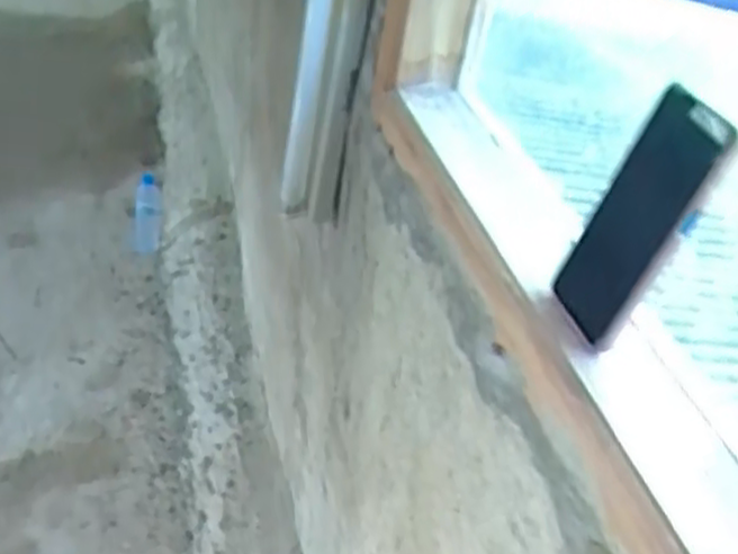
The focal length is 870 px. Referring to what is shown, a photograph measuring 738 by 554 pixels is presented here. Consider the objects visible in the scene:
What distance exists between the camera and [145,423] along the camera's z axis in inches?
71.53

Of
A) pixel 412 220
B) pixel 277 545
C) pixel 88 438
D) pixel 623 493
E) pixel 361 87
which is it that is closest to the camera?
pixel 623 493

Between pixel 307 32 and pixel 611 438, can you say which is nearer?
pixel 611 438

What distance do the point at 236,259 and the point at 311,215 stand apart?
1.094 meters

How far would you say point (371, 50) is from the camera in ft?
2.933

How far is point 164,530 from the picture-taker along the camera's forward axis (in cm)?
160.1

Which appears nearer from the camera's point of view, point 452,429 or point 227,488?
point 452,429

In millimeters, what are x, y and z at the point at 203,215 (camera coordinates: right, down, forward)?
(-425, -157, 2204)

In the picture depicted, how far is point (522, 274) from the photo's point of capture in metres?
0.938

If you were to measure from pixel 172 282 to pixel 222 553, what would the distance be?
78.2cm

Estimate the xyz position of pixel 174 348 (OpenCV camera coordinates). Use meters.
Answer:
(-0.460, 0.169, 2.034)

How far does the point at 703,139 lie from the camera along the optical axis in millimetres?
499

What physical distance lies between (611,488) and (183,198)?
6.128 feet

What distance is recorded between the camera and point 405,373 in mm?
869

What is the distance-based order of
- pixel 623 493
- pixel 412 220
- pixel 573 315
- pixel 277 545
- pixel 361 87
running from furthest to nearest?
pixel 277 545, pixel 361 87, pixel 412 220, pixel 573 315, pixel 623 493

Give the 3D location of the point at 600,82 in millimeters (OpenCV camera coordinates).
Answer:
(253, -213, 961)

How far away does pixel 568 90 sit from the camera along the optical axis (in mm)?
951

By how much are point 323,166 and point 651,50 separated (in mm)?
390

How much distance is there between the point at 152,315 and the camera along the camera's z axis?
6.899 ft

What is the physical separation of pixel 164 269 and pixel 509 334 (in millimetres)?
1628

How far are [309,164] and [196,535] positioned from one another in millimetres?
848

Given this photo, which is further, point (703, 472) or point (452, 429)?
point (452, 429)

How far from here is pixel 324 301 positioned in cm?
122.4
